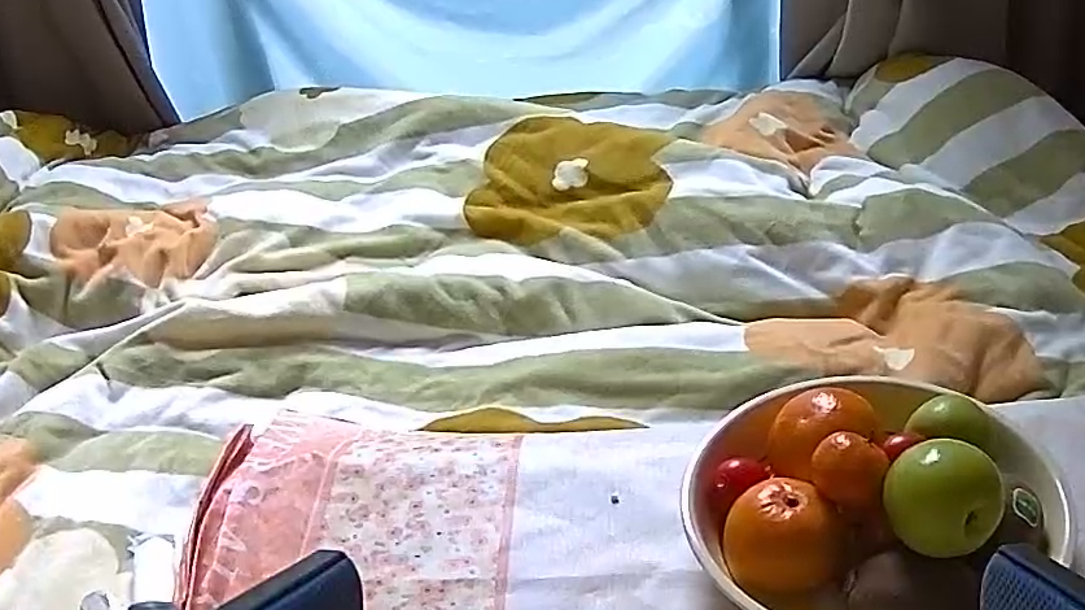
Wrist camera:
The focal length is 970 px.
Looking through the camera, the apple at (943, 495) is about 41 centimeters away.
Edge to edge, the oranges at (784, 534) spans 6 centimeters.
